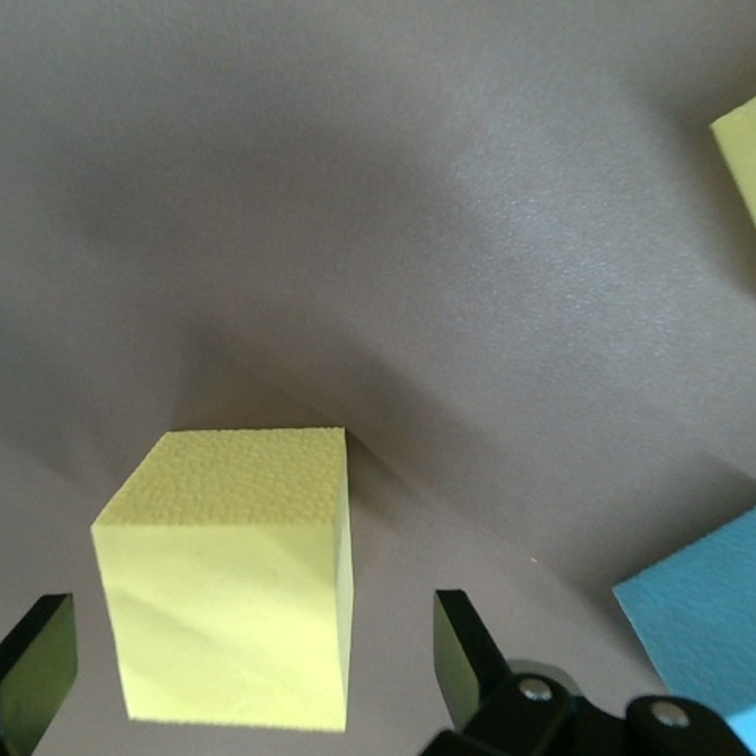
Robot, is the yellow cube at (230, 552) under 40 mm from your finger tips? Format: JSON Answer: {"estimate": true}
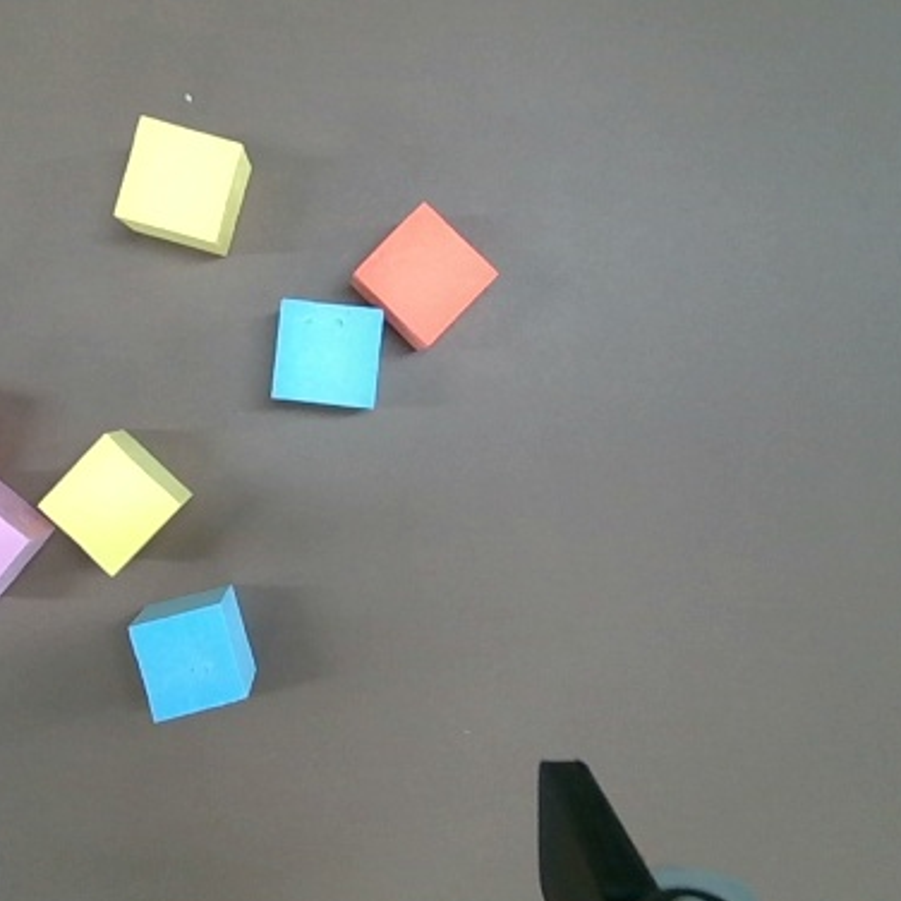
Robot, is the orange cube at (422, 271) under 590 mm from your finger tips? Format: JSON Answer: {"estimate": true}
